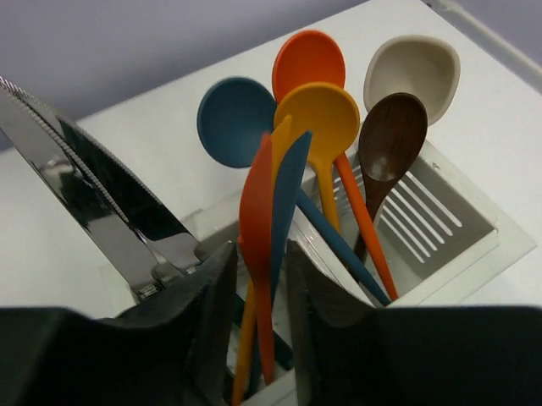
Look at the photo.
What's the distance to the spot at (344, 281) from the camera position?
Its depth is about 15.3 centimeters.

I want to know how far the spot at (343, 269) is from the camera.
Roughly 15.6 centimeters from the viewpoint.

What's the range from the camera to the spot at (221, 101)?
Around 15.3 centimeters.

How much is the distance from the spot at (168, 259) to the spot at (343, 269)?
Roughly 8.7 centimeters.

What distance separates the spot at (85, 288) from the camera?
Close to 29.7 centimeters.

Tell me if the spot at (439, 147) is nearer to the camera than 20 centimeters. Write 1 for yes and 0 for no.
0

